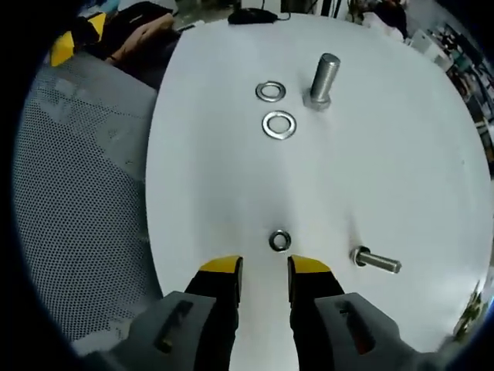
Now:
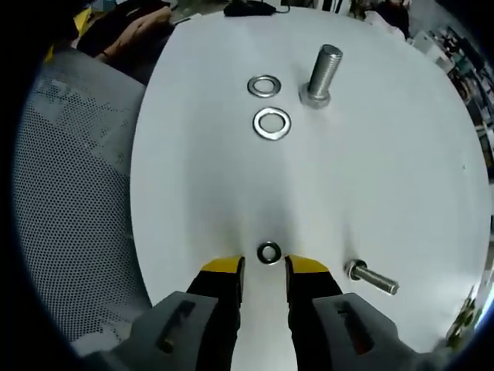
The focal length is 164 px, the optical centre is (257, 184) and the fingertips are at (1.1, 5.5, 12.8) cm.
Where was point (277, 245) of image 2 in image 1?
[288, 234]
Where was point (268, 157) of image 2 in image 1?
[276, 156]
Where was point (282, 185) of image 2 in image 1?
[288, 181]
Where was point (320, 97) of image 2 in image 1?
[322, 100]
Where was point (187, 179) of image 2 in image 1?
[201, 178]
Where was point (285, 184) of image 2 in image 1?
[292, 180]
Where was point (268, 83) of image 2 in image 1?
[275, 89]
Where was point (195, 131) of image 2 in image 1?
[207, 132]
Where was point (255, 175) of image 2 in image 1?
[265, 172]
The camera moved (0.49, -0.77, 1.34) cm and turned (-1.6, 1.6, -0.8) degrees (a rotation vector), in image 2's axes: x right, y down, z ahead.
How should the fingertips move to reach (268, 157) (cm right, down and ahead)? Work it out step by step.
In image 1: (276, 156)
Lens distortion: small
With the camera's turn undone = (276, 156) rotated by (1.6, -1.6, 0.8) degrees = (272, 152)
Parallax in y = 152 − 157 = -5 px, too small to triangulate
Depth ≈ 14.2 cm
Right of the camera = (x − centre x) × depth / focal length = (268 − 257) × 14.2 / 164 = 1.0 cm
Down from the camera = (y − centre y) × depth / focal length = (157 − 184) × 14.2 / 164 = -2.3 cm
Offset = (right, down, depth) − fingertips = (1.0, -2.3, 14.2) − (1.1, 5.5, 12.8) = (-0.1, -7.8, 1.4) cm
Between the fingers? no
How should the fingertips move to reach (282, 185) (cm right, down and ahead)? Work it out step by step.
In image 1: (288, 181)
Lens distortion: small
With the camera's turn undone = (288, 181) rotated by (1.6, -1.6, 0.8) degrees = (283, 177)
Parallax in y = 177 − 185 = -8 px, too small to triangulate
Depth ≈ 13.7 cm
Right of the camera = (x − centre x) × depth / focal length = (282 − 257) × 13.7 / 164 = 2.1 cm
Down from the camera = (y − centre y) × depth / focal length = (185 − 184) × 13.7 / 164 = 0.1 cm
Offset = (right, down, depth) − fingertips = (2.1, 0.1, 13.7) − (1.1, 5.5, 12.8) = (1.0, -5.4, 0.9) cm
Between the fingers? no
